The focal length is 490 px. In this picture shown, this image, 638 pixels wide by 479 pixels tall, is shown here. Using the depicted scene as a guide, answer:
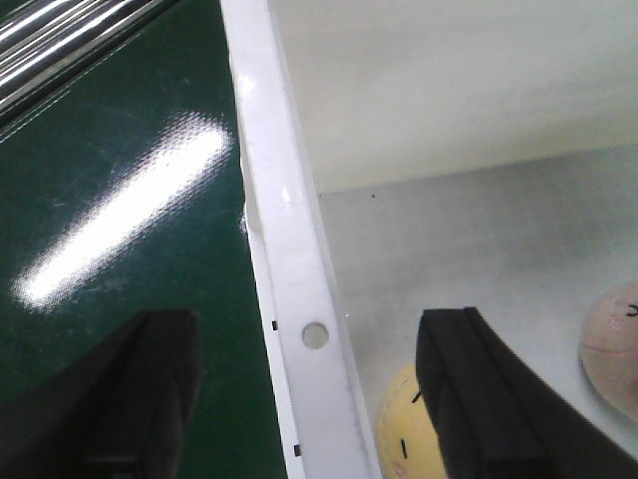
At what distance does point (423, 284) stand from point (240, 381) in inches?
5.63

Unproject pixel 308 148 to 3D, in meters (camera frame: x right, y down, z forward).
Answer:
(0.002, -0.043, 0.299)

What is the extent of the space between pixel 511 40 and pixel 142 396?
9.31 inches

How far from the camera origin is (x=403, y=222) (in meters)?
0.366

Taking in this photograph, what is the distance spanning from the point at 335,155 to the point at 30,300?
0.229 m

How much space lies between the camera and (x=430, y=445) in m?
0.243

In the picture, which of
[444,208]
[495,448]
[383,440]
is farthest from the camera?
[444,208]

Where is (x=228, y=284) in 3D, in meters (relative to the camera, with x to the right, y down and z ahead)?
(-0.055, 0.048, 0.351)

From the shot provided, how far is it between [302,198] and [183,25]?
14.15 inches

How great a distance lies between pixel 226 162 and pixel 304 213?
0.874 ft

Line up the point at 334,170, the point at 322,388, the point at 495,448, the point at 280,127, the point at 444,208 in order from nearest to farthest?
the point at 495,448 → the point at 322,388 → the point at 280,127 → the point at 334,170 → the point at 444,208

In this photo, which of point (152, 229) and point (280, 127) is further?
point (152, 229)

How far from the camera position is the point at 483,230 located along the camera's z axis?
0.368 meters

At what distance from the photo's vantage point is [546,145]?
14.58 inches

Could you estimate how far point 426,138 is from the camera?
0.320 metres

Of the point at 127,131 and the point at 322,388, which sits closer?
the point at 322,388

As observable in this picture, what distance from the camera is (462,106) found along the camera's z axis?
0.291m

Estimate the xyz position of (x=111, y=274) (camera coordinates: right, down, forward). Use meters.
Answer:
(-0.137, 0.040, 0.348)

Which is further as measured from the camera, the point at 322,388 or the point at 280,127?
the point at 280,127

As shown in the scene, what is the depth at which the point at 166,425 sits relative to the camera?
3.41 inches

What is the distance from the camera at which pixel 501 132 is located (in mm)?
334

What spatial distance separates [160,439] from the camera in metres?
0.083
